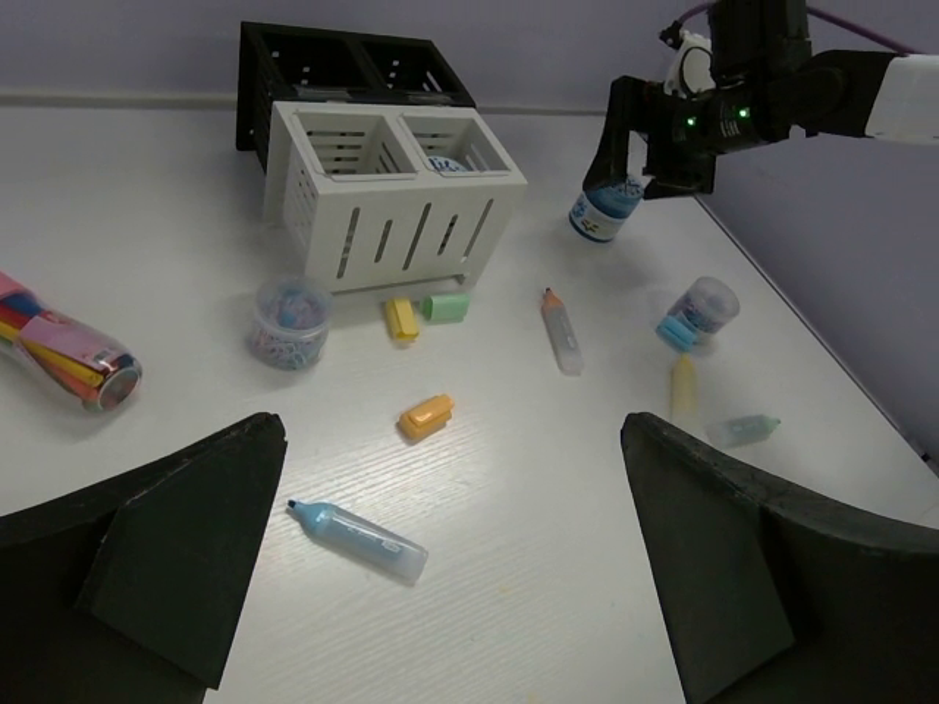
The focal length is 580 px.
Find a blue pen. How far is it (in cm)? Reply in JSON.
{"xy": [327, 524], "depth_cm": 38.7}
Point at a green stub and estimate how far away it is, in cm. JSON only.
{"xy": [442, 308], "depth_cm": 53.2}
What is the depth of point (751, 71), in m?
0.473
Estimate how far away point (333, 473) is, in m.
0.421
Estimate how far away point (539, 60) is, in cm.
80.9
